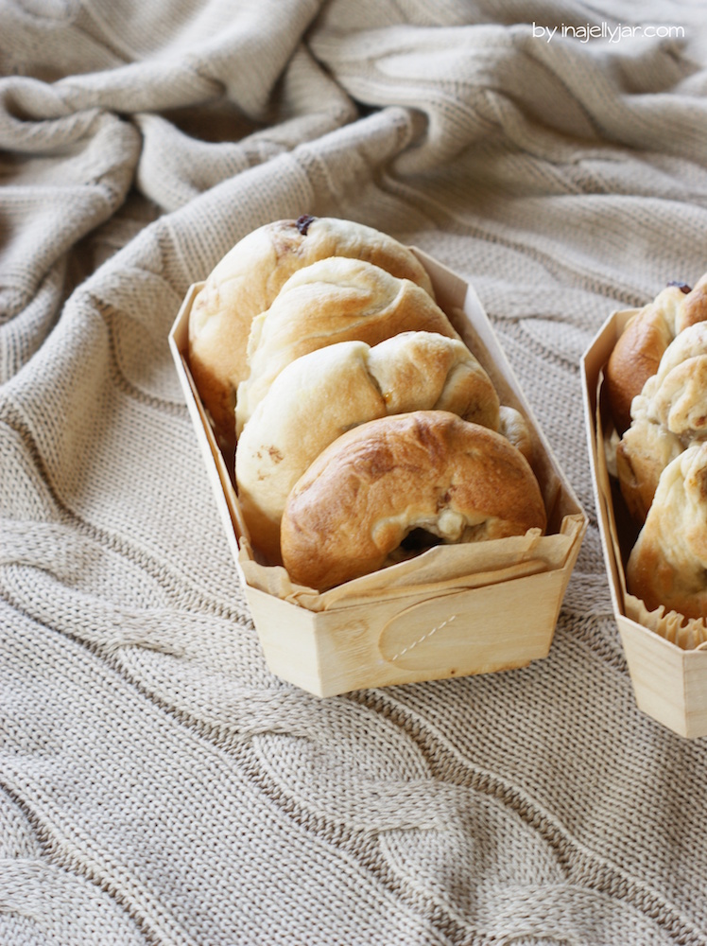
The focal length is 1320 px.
Can you measure the baked bread loaf at (346, 406) to the wooden baking container at (411, 594)? -> 6.8 cm.
Let me know whether the wooden baking container at (411, 594) is farther from the camera than 70 cm. -> No.
The baked bread loaf at (346, 406) closer than 24 cm to the lens? -> No.
Straight-line distance, pixel (310, 445) to pixel (704, 800)? -> 18.0 cm.
Who's farther from the camera here, pixel (704, 800) or pixel (27, 558)? -> Pixel (27, 558).
From the camera, how far is pixel (337, 502)? -> 41.7 cm.
